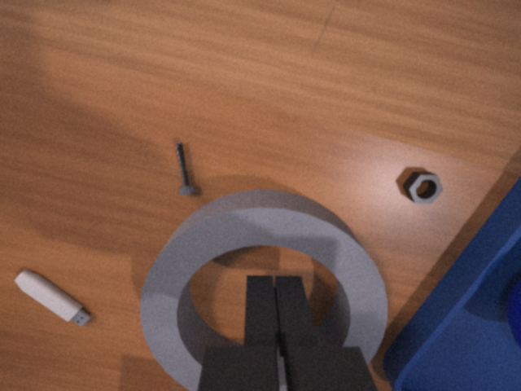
Input: How far does the arm still need to advance before the fingertips are even with the bolt?
Output: Along the tool axis, the bolt sits beyond the tool tip by 1.3 centimetres.
Input: How far does the arm still need to advance before the fingertips are even with the nut?
Output: Along the tool axis, the nut sits beyond the tool tip by 1.2 centimetres.
Input: How far does the arm still need to advance before the fingertips are even with the plug?
Output: Along the tool axis, the plug sits beyond the tool tip by 1.3 centimetres.
